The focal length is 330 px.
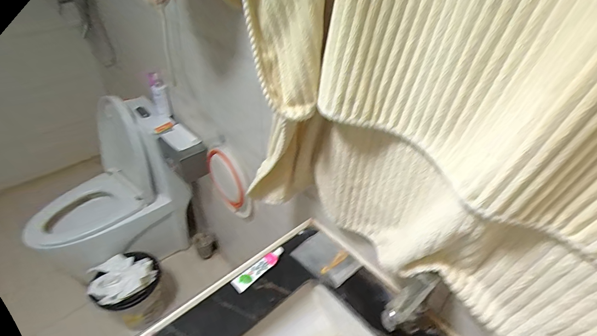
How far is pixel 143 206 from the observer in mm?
1522

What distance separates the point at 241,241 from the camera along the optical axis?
1.73m

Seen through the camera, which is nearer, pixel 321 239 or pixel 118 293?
pixel 321 239

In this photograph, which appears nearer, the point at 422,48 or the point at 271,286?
the point at 422,48

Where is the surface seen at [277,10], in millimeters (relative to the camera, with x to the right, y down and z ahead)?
(-30, -229, 479)

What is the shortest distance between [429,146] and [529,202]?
0.15 m

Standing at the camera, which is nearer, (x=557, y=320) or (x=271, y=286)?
(x=557, y=320)

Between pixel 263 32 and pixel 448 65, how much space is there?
270mm

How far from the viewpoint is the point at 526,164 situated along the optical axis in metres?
0.35

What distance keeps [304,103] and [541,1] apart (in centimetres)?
32.6

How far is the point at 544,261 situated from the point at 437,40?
0.33 meters

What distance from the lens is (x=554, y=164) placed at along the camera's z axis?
0.34m

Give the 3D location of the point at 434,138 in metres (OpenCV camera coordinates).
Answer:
(0.198, -0.043, 0.478)

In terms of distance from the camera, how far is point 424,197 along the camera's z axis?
1.809ft

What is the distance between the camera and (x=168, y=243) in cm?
166.2

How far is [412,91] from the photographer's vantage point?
475 mm

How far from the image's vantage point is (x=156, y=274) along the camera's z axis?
133.9 cm

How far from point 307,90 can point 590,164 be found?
1.214 feet

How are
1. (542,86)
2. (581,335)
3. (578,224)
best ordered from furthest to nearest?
(581,335) > (578,224) > (542,86)

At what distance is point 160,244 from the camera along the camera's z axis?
1.64 meters

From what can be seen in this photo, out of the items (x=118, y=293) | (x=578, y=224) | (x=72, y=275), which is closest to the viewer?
(x=578, y=224)

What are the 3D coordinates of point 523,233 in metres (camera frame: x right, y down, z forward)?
(0.305, 0.089, 0.446)

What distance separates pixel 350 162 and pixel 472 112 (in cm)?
24.4
